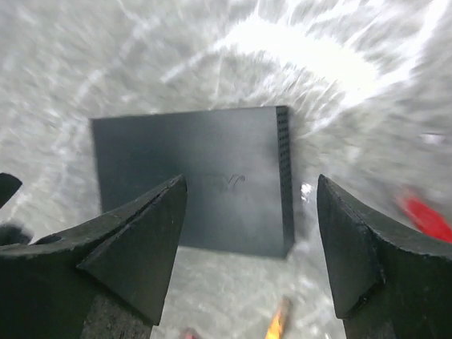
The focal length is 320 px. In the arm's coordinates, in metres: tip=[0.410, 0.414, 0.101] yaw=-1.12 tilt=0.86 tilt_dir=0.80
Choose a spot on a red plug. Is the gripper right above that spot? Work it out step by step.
Red plug: pixel (425, 218)
Going straight down, the gripper lands at: (285, 167)
Gap right in the image: about 0.080 m
Gap up in the image: about -0.027 m
Image right, in the arm's axes = (cos(yaw), sin(yaw)) = (cos(-1.12), sin(-1.12)) = (0.436, -0.900)
Image up, in the arm's axes = (-sin(yaw), cos(yaw)) = (0.900, 0.436)
Move = gap right * image right + gap up * image up = 0.080 * (0.436, -0.900) + (-0.027) * (0.900, 0.436) = (0.011, -0.084) m
New position = tip + move = (0.410, 0.414) + (0.011, -0.084) = (0.421, 0.330) m
Distance to move = sqrt(0.011^2 + (-0.084)^2) = 0.085 m
Lined up (within 0.02 m)? 0.085 >= 0.02, so no
